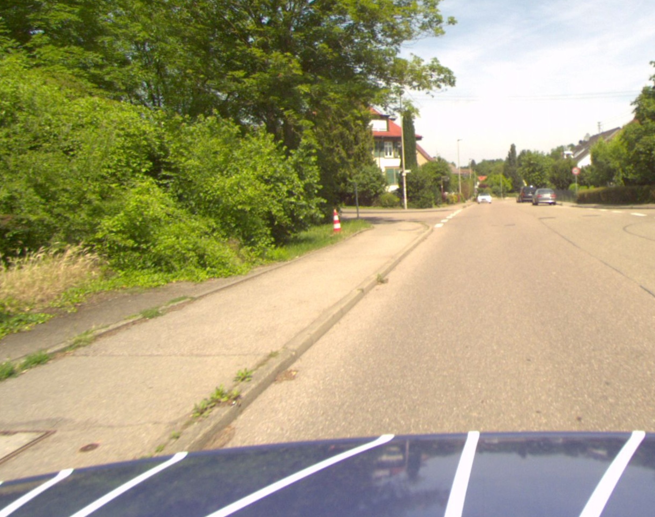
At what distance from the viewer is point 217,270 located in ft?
28.5

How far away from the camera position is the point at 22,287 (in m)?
7.08

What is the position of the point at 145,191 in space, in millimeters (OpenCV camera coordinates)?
(-2908, -1214, 9615)

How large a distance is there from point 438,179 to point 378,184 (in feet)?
29.6

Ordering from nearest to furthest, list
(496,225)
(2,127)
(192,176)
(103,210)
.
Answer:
(103,210), (2,127), (192,176), (496,225)

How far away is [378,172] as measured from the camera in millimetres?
36588

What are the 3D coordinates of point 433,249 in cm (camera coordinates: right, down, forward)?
(265, -19, 1199)

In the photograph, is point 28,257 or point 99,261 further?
point 99,261

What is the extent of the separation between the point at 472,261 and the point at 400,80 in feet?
33.3

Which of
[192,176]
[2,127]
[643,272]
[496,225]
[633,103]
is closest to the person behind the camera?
[643,272]

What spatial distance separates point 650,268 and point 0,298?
9114 mm

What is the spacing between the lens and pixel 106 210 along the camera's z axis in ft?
27.8

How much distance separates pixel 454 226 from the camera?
18.4 metres

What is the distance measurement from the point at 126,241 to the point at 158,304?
1626 millimetres

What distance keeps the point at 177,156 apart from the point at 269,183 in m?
1.78

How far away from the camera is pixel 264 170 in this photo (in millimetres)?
11154

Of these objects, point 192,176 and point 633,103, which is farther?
point 633,103

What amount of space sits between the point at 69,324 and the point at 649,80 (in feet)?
94.7

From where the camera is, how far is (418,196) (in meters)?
35.9

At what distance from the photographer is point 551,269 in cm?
828

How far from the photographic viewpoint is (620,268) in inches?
303

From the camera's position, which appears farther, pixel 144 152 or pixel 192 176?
pixel 144 152

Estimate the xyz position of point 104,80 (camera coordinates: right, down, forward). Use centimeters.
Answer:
(-649, -558, 1711)
